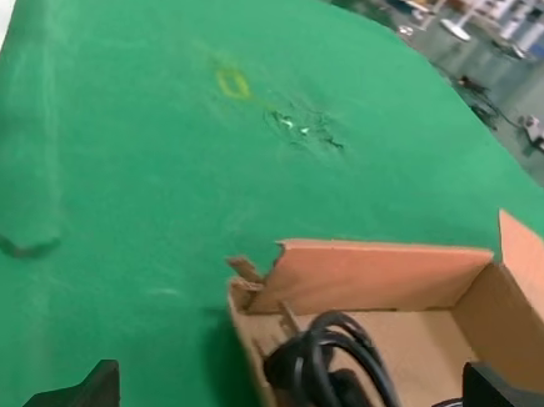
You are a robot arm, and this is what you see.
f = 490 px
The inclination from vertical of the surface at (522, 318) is 8 deg.
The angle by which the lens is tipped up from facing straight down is 54 deg.
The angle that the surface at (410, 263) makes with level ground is 78 deg.
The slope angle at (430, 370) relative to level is 1 deg.
